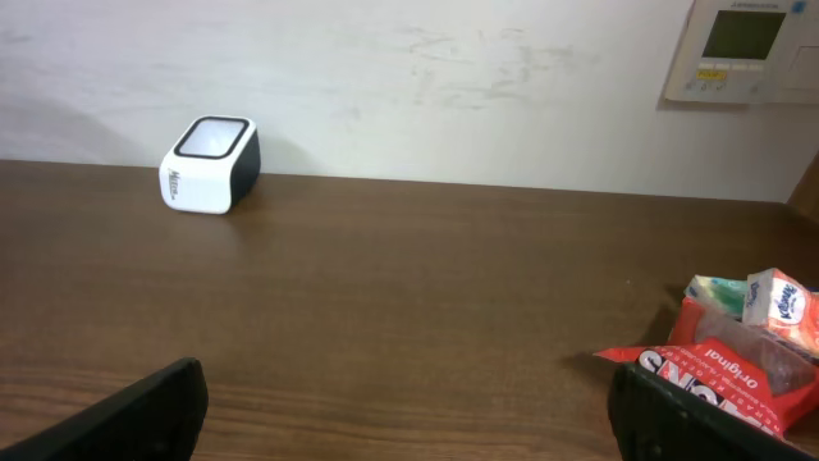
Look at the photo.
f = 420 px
Q1. what's the side-to-side gap from the fingers to the red packet located at (722, 378)
Use mm. Answer in JSON. Count right as positive.
A1. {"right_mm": 199}

Q2. In the approach direction, what's the distance between the fingertips and the red packet located at (722, 378), in mm? Answer in JSON.
A2. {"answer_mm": 127}

